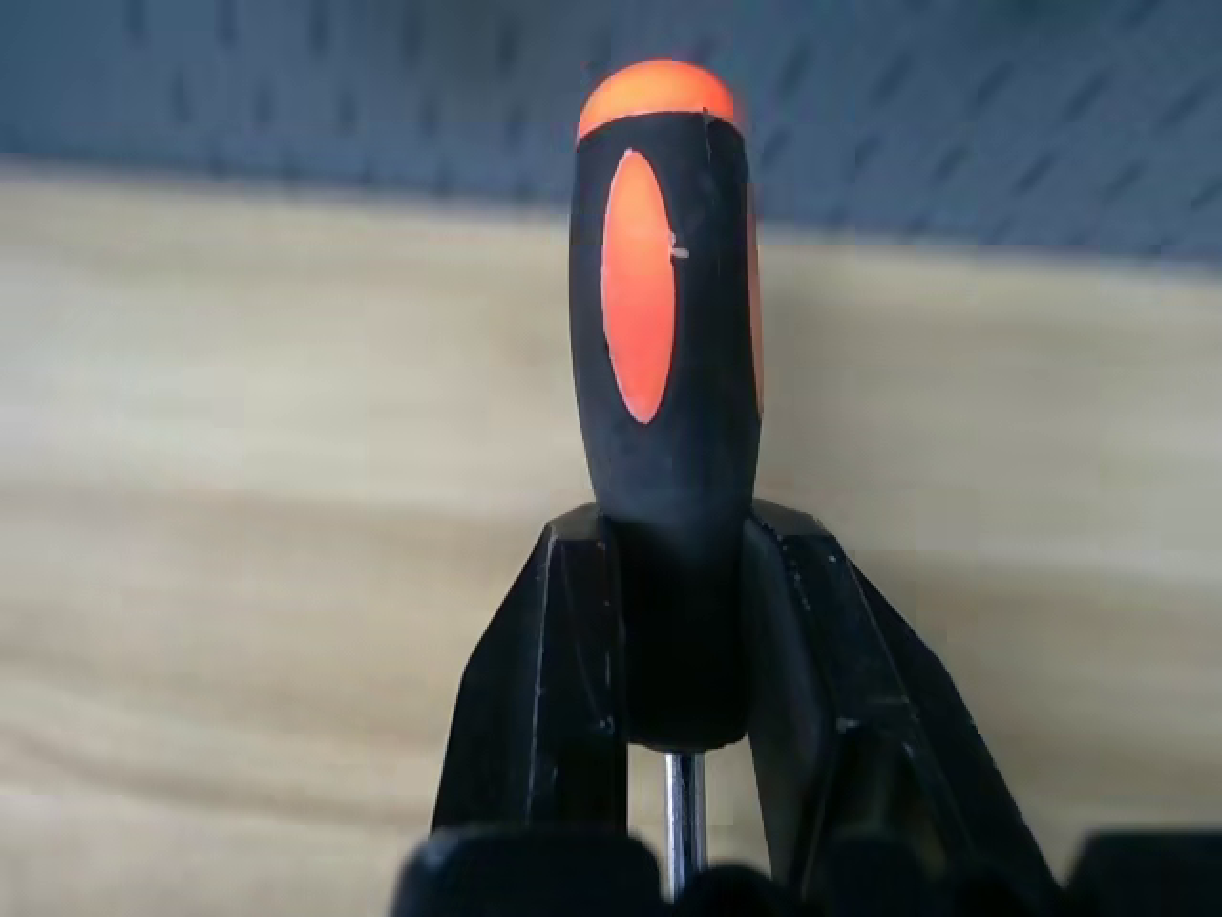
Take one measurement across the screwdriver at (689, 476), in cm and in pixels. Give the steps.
Physical size ≈ 1.9 cm
Opposite edges: (592, 482), (754, 473)
Size in the image = √((754 - 592)² + (482 - 473)²) = 162 px
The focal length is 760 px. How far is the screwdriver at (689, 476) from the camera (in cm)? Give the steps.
Depth = focal length × physical size / size in the image = 760 × 1.9 / 162 = 8.9 cm
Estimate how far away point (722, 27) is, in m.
0.185
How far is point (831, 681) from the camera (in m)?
0.066
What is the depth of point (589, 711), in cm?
6.5
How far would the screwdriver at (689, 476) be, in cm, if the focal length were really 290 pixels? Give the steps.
Depth = focal length × physical size / size in the image = 290 × 1.9 / 162 = 3.4 cm
